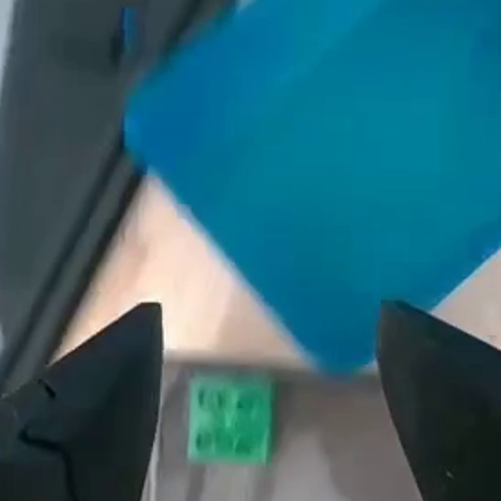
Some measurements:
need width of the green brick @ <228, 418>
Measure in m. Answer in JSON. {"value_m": 0.033}
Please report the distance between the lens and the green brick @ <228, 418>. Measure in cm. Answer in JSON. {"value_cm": 22.9}
